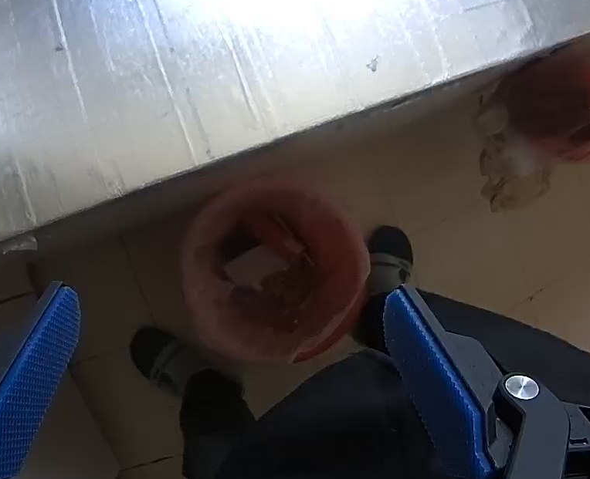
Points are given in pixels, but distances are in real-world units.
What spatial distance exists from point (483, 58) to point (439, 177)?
809 mm

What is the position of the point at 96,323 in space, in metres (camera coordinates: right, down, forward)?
(-0.410, 0.187, 0.939)

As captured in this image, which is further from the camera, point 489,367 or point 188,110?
point 188,110

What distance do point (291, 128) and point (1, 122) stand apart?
0.580 ft

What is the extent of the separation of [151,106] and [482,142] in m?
0.69

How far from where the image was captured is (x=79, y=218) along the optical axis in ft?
0.90

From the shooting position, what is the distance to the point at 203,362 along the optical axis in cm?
94.6

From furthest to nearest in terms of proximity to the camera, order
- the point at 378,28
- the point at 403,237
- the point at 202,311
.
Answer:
the point at 403,237 → the point at 202,311 → the point at 378,28

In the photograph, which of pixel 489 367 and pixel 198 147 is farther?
pixel 198 147

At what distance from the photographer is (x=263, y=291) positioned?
97.0 cm

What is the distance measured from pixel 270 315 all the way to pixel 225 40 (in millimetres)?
723

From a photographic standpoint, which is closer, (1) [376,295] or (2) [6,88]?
(2) [6,88]

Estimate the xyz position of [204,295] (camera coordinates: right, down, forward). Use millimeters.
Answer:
(-163, 104, 858)

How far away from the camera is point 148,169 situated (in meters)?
0.26

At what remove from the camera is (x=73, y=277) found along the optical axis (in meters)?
0.93

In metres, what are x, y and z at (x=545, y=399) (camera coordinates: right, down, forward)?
(0.047, 0.031, 0.077)

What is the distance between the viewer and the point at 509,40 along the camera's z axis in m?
0.30

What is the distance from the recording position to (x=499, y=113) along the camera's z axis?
724 millimetres

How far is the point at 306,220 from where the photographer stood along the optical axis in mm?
898

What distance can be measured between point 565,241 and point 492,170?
0.33 m

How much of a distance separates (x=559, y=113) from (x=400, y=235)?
0.48 m

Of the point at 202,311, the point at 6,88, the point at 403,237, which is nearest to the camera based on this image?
the point at 6,88

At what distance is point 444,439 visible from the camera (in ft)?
0.28
